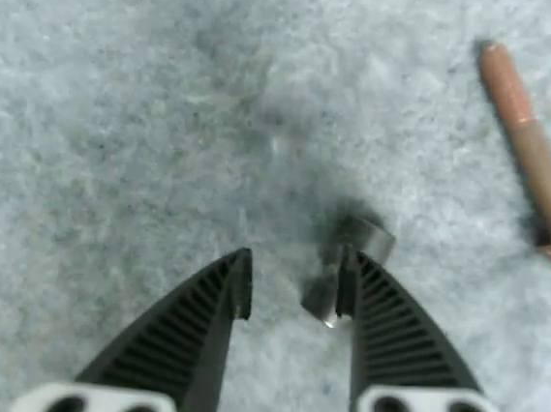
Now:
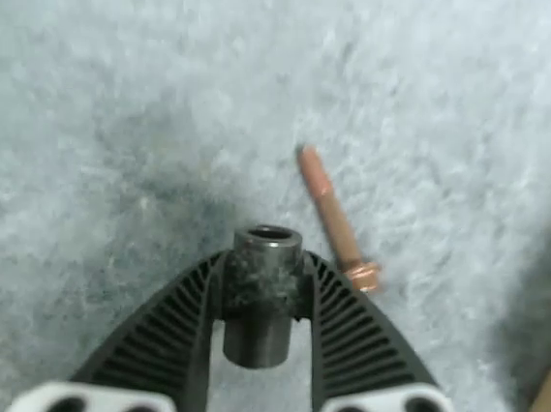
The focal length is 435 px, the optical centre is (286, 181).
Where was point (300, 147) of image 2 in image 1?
[481, 42]
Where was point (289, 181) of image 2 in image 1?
[465, 95]
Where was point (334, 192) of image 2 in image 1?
[534, 113]
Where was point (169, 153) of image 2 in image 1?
[292, 63]
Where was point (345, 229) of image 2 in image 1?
out of view
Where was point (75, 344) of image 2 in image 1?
hidden
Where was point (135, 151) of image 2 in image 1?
[245, 63]
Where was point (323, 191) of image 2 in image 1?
[523, 117]
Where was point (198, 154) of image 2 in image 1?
[331, 62]
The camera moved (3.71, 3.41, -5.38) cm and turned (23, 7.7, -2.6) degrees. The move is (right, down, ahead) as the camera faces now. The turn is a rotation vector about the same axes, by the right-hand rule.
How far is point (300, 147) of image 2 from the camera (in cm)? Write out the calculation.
In image 1: (481, 42)
Lens distortion: small
Without the rotation = (481, 42) rotated by (-23, -7.7, 2.6) degrees = (410, 230)
Parallax in x = 410 − 300 = 110 px
Pixels from centre = 410 − 286 = 124 px
Depth = (focal length × move right − pixels from centre × move ahead) / parallax = (435 × 3.71 − 124 × (-5.38)) / 110 = (1613.85 − (-667.12)) / 110 = 2280.97 / 110 = 20.7 cm
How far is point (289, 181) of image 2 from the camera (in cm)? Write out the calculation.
In image 1: (465, 95)
Lens distortion: small
Without the rotation = (465, 95) rotated by (-23, -7.7, 2.6) degrees = (400, 279)
Parallax in x = 400 − 289 = 111 px
Pixels from centre = 400 − 286 = 114 px
Depth = (focal length × move right − pixels from centre × move ahead) / parallax = (435 × 3.71 − 114 × (-5.38)) / 111 = (1613.85 − (-613.32)) / 111 = 2227.17 / 111 = 20.1 cm
